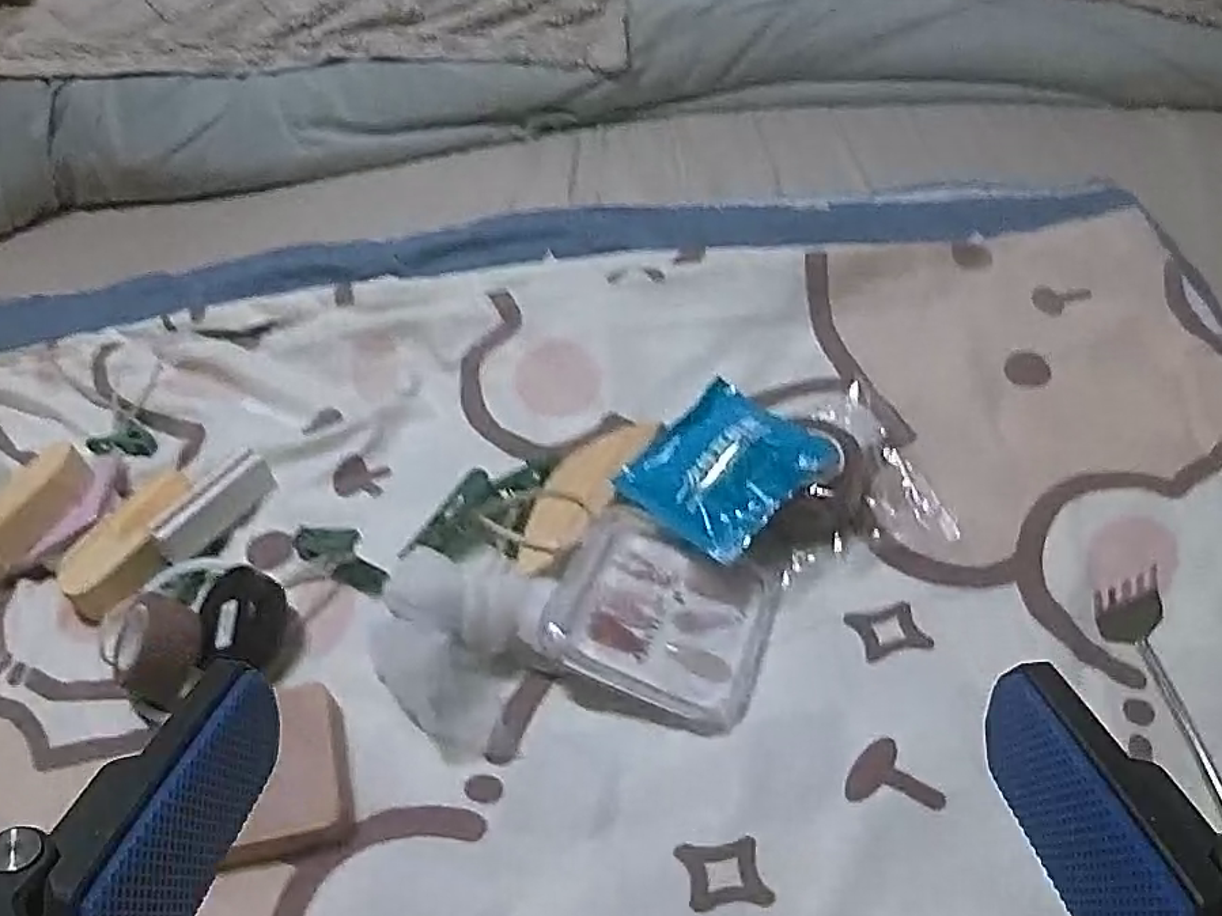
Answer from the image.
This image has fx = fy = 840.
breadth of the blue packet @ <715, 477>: 6.2 cm
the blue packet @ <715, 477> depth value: 31.2 cm
